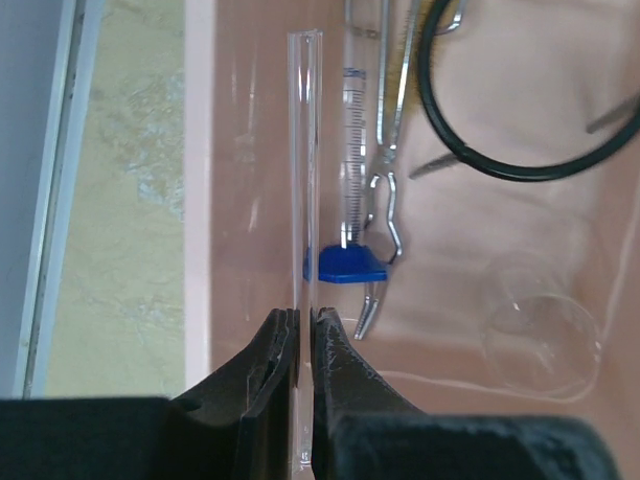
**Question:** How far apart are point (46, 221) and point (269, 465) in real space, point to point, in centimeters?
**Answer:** 38.3 centimeters or so.

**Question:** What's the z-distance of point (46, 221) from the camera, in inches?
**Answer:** Somewhere near 14.8 inches.

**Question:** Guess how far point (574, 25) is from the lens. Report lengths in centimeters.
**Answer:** Close to 24.7 centimeters.

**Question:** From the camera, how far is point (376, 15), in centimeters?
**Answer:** About 26.1 centimeters from the camera.

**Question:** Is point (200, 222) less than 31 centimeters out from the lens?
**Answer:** Yes

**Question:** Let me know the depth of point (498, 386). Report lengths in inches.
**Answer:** Its depth is about 11.2 inches.

